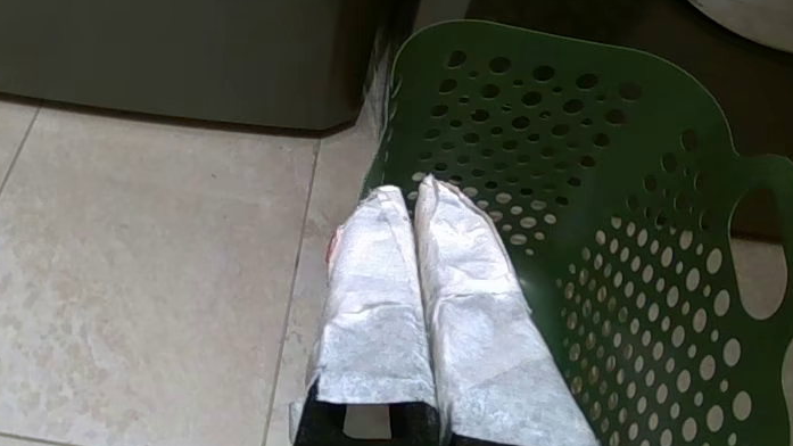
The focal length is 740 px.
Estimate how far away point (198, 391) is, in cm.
71.2
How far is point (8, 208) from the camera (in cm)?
78.7
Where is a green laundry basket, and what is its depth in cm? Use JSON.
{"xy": [568, 127], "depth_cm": 67.4}
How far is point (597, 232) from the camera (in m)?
0.74
